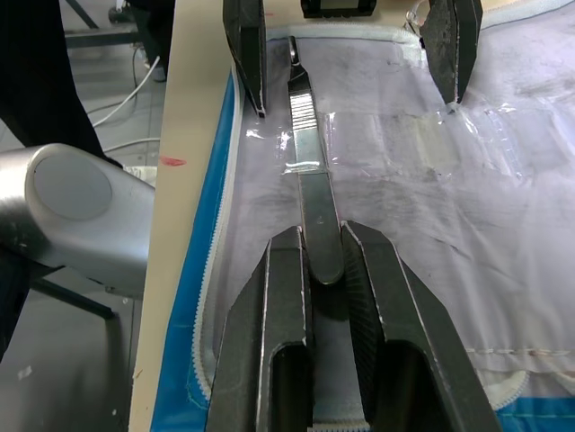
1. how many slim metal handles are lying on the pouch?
There is one.
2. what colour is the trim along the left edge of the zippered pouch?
Bright blue
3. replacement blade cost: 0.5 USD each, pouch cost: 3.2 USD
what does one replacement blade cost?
A replacement blade costs 0.5 USD.
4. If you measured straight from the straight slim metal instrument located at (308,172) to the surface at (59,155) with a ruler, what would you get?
About 232 millimetres
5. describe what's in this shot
Dark gripper jaws are closed around the end of a slim metal handle lying on a clear-topped zippered pouch on a beige table, with another pair of dark jaws at the top and part of a silver robot arm at the left.
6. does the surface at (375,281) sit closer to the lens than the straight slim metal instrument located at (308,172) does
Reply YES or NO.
YES
